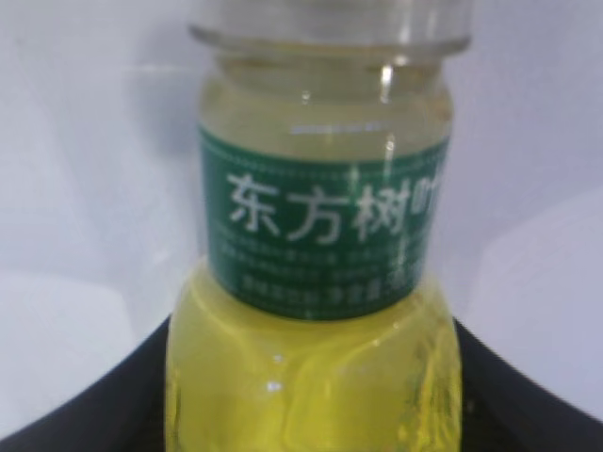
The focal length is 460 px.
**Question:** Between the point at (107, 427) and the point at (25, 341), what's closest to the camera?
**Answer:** point at (107, 427)

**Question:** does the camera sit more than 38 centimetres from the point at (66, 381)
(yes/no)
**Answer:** No

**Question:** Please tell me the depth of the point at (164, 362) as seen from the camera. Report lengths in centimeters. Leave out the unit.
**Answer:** 8.7

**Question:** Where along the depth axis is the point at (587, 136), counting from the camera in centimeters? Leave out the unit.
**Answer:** 12.4

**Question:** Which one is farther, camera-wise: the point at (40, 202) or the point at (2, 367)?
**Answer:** point at (2, 367)

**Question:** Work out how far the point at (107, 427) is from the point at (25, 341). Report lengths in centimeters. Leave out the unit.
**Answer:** 9.2

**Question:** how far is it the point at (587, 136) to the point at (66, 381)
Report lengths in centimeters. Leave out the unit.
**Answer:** 17.2

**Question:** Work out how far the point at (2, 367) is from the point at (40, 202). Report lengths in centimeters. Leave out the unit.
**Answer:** 6.3

